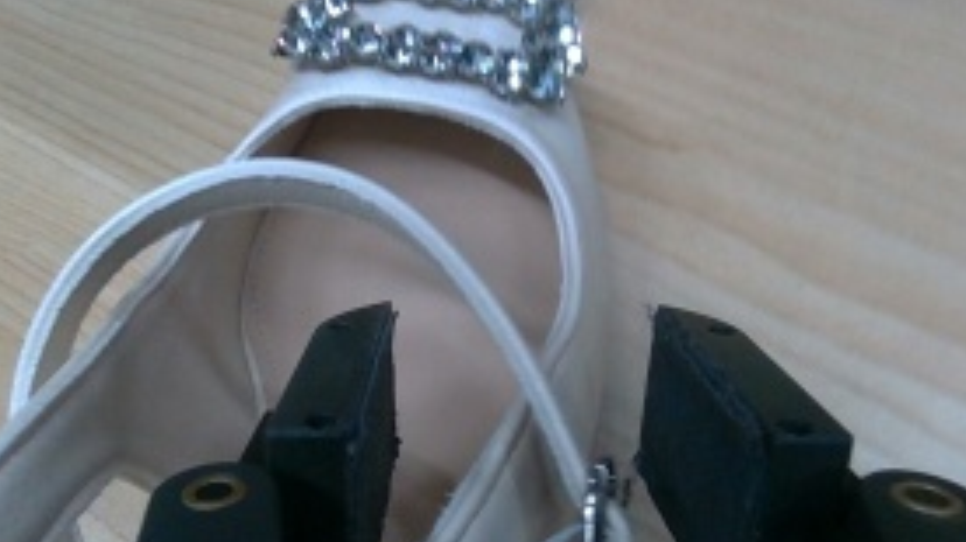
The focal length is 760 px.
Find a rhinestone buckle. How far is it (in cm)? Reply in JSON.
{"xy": [327, 40], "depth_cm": 13.8}
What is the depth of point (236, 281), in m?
0.15
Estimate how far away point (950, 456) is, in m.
0.15
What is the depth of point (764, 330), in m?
0.16
